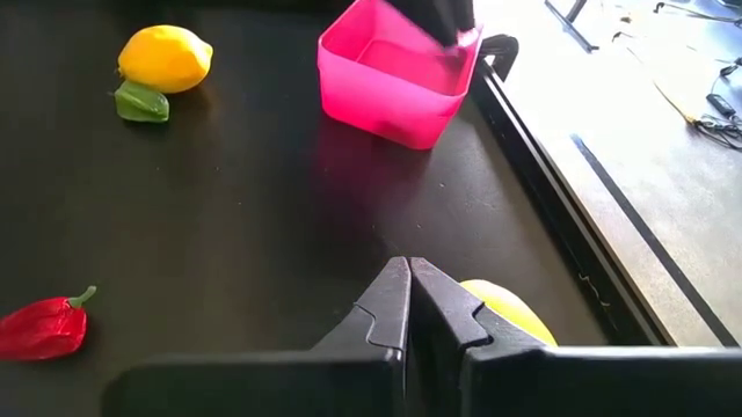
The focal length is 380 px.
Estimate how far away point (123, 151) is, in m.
0.278
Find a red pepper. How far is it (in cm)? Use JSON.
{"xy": [42, 330], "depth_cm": 18.3}
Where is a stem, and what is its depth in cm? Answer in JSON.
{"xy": [75, 301], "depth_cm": 19.0}
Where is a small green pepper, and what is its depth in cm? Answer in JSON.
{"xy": [143, 105], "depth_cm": 28.3}
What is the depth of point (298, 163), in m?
0.306
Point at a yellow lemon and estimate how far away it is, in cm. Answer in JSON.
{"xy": [166, 53], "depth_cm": 29.1}
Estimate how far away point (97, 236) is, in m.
0.235
